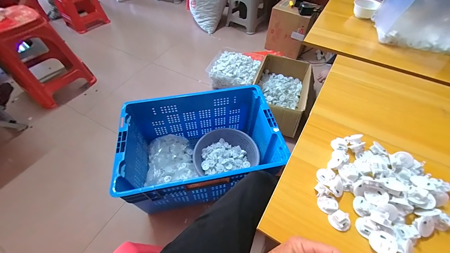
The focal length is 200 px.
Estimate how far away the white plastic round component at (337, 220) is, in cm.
32.2
